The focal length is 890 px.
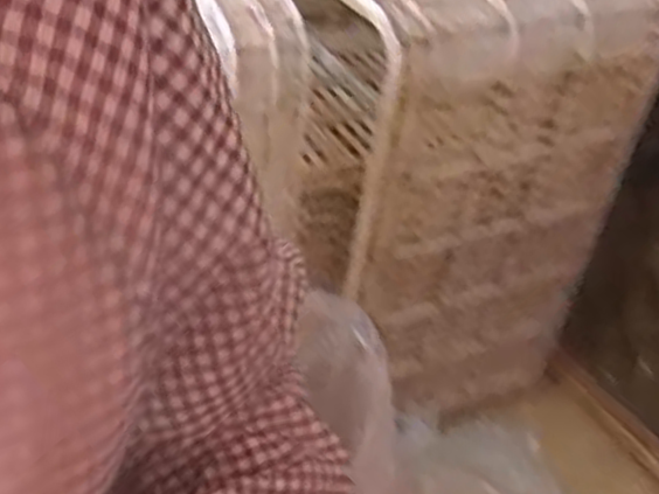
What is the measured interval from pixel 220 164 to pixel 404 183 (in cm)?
48.6

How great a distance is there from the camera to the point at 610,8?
0.800 meters

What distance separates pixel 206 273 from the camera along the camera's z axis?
25.0 cm

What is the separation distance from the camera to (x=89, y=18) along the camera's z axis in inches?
8.19

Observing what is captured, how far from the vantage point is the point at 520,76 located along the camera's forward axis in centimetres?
72.0

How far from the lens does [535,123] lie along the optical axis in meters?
0.756

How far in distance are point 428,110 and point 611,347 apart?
0.474 metres

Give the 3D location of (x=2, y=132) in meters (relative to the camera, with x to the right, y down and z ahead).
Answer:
(-0.062, -0.022, 0.167)

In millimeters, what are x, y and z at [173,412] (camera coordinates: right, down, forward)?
(-51, 54, 285)

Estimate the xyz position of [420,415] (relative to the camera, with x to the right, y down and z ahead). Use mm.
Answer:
(95, 179, 942)

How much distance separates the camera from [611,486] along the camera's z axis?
37.80 inches

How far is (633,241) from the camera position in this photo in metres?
1.044

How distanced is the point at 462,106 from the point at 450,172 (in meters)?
0.058

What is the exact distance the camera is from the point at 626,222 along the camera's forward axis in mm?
1050

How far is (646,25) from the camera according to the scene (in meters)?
0.781
